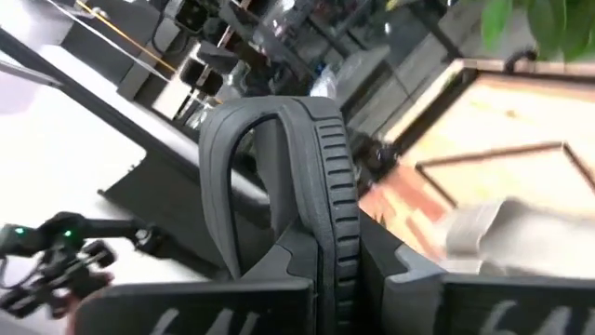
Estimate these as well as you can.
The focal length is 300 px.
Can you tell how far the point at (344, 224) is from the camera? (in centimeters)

8.1 centimeters

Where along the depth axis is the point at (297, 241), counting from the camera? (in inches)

3.0 inches

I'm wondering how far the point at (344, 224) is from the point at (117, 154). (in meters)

3.960 meters

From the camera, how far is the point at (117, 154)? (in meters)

3.417 meters

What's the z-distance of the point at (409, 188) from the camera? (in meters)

0.766 meters

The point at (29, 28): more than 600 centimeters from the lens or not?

no

